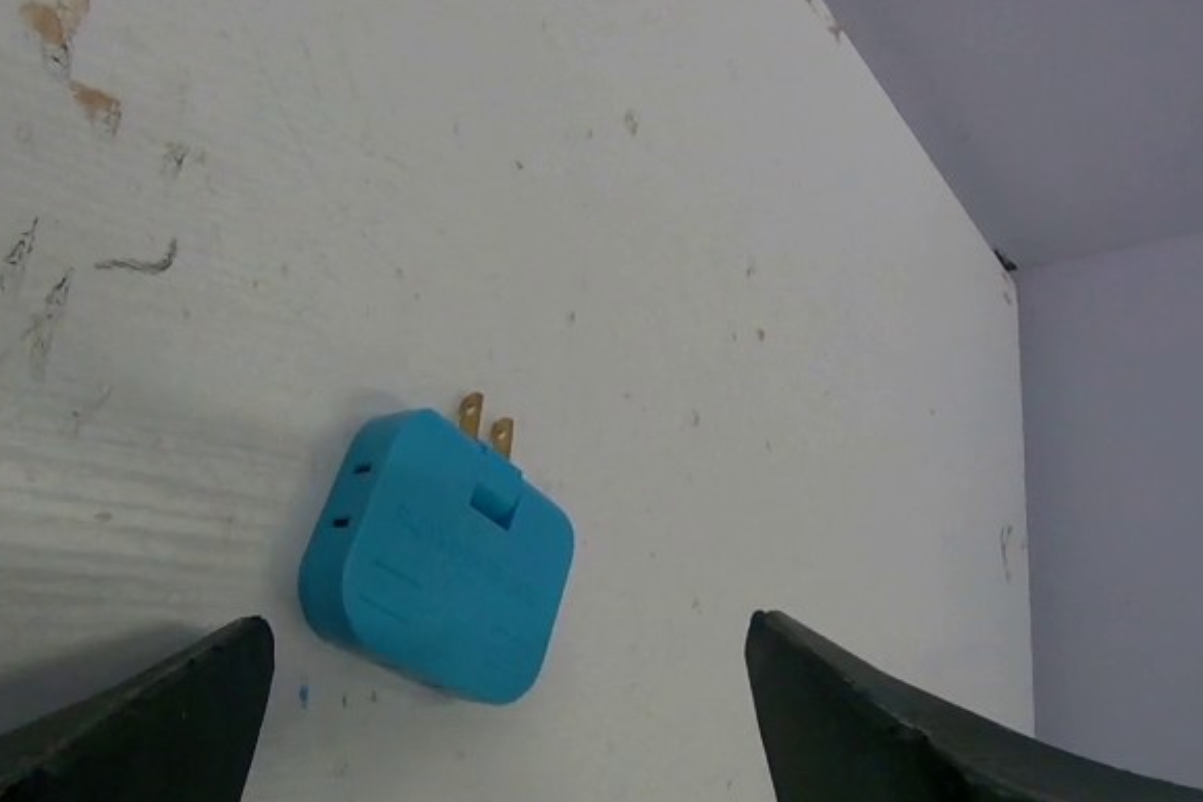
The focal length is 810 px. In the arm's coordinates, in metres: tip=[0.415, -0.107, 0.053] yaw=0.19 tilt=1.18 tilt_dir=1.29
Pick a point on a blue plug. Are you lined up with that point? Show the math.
Blue plug: at (439, 557)
Where the gripper would land, going straight down: (405, 622)
Offset right in the image ≈ 0.009 m
Offset up in the image ≈ 0.014 m
Image right, in the arm's axes = (cos(yaw), sin(yaw)) = (cos(0.19), sin(0.19)) = (0.982, 0.189)
Image up, in the arm's axes = (-sin(yaw), cos(yaw)) = (-0.189, 0.982)
Move = offset right × image right + offset up × image up = 0.009 × (0.982, 0.189) + 0.014 × (-0.189, 0.982) = (0.006, 0.015) m
New position = tip + move = (0.415, -0.107) + (0.006, 0.015) = (0.421, -0.092) m
Length of the move = √(0.006² + 0.015²) = 0.016 m
Lined up (within 0.02 m)? 0.016 < 0.02, so yes
